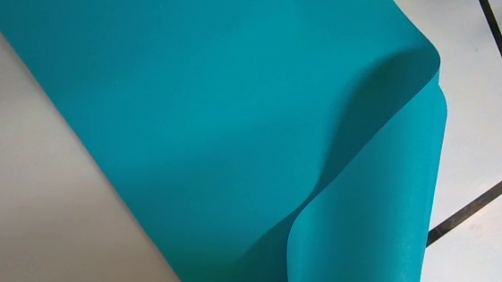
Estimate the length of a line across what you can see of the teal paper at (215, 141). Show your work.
Actual size: about 10.2 cm
Opposite edges: (71, 125), (436, 166)
Apparent size = sqrt((436 - 71)^2 + (166 - 125)^2) = 367 px
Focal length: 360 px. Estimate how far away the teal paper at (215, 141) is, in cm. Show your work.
Depth = focal length * actual size / apparent size = 360 * 10.2 / 367 = 10.0 cm
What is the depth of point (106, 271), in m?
0.084
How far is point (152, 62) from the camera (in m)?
0.088
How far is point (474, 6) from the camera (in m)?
0.119
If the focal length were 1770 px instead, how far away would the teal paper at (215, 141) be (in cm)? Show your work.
Depth = focal length * actual size / apparent size = 1770 * 10.2 / 367 = 49.2 cm
